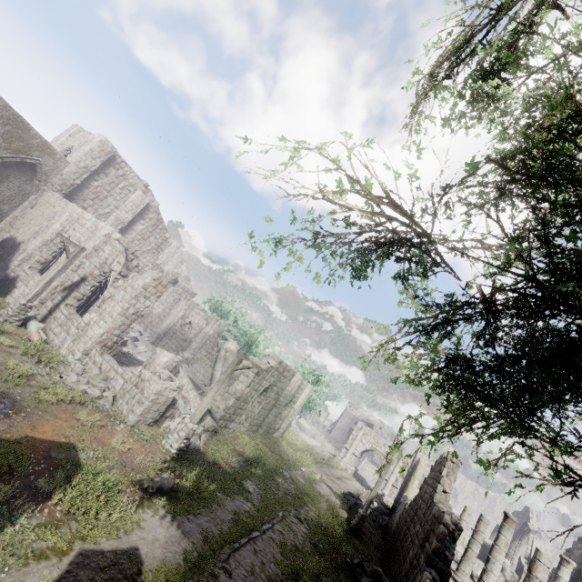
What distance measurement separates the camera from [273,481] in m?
15.7

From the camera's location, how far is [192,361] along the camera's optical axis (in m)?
28.5

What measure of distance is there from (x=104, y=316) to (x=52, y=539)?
10750 mm

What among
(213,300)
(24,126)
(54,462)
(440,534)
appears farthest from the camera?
(213,300)

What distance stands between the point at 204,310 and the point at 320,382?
631 inches

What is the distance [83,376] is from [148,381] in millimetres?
2826

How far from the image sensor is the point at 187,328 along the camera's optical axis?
30812 mm

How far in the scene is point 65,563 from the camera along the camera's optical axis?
17.0ft

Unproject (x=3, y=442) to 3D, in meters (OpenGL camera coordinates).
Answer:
(-6.77, -3.56, -6.85)

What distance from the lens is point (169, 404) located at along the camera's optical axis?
13281 mm

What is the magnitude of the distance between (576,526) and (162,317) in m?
34.0

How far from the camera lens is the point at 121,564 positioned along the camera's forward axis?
5867 millimetres

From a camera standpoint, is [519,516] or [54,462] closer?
[54,462]

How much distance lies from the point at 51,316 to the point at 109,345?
426cm

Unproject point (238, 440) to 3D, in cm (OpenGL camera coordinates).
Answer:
(-336, -961, -1869)

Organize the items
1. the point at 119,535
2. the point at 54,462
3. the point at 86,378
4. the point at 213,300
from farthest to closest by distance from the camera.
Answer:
the point at 213,300
the point at 86,378
the point at 54,462
the point at 119,535

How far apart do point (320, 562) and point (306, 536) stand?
3.62ft

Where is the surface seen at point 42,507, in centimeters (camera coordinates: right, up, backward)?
(-515, -449, -603)

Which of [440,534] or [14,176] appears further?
[14,176]

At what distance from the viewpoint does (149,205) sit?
29.2 metres

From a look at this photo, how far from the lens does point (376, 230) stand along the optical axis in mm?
2635

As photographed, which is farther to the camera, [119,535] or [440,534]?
[440,534]

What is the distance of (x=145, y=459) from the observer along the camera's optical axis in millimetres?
9938
